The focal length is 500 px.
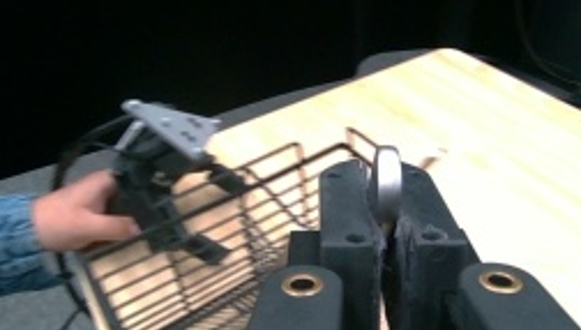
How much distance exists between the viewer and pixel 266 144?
0.610 meters

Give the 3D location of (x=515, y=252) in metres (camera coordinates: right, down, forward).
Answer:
(0.206, 0.080, 0.444)

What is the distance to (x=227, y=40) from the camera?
4.864 feet

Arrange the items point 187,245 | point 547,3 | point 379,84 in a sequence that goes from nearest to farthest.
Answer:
point 187,245
point 379,84
point 547,3

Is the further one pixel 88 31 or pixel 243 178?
pixel 88 31

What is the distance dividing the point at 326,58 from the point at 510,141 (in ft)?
3.839

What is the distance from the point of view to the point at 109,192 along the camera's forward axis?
18.73 inches

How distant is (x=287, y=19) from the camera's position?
5.023 ft

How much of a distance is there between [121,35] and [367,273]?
55.04 inches

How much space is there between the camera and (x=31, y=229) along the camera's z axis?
46.3 cm

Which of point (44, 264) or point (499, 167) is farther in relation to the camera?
point (499, 167)

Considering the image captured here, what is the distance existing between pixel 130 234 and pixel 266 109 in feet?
3.944

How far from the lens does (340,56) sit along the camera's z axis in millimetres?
1701

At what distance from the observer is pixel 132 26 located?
4.421 ft

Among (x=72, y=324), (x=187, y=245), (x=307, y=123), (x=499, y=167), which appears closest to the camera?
(x=187, y=245)

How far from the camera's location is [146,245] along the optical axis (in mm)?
498

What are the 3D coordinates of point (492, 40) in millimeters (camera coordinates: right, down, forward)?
(703, -433, 1692)

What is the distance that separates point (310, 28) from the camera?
158.7 cm

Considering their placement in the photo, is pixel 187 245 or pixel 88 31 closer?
pixel 187 245

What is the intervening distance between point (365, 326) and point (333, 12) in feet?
5.245

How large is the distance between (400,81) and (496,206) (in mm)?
264

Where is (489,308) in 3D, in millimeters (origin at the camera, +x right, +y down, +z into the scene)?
(25, 18, 61)

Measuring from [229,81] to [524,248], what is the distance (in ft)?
4.071
